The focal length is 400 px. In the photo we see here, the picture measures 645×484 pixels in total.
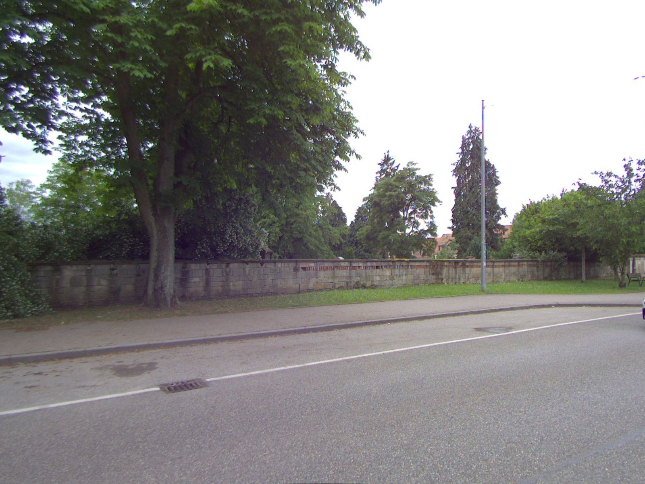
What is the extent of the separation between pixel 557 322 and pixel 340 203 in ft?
231

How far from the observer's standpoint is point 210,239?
556 inches

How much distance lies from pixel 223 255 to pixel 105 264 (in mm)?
3999

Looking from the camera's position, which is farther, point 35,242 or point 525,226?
point 525,226

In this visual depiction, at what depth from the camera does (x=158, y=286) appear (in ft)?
37.4

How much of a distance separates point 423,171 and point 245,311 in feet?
159

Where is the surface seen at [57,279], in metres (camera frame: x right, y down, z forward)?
(-7.83, 1.07, 11.84)

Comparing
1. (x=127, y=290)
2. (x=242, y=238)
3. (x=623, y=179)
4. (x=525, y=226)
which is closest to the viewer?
(x=127, y=290)

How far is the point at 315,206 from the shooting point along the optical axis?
3687 cm

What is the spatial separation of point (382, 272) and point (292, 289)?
490 cm

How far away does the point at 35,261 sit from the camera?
38.0 ft

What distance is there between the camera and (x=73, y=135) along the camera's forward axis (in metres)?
14.8

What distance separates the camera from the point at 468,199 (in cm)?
5350

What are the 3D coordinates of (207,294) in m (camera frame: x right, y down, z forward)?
(-4.06, 1.77, 13.98)

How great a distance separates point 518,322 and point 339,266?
28.2 ft

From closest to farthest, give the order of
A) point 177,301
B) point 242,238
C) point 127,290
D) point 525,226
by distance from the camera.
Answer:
point 177,301
point 127,290
point 242,238
point 525,226

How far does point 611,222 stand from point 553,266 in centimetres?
815

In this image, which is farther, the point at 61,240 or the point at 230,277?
the point at 230,277

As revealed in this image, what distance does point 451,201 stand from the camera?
5595 centimetres

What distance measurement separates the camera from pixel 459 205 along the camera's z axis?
54.6m

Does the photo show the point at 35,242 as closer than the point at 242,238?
Yes

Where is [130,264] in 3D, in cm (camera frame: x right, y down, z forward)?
(-618, 70, 1286)

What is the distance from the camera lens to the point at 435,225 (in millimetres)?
59207
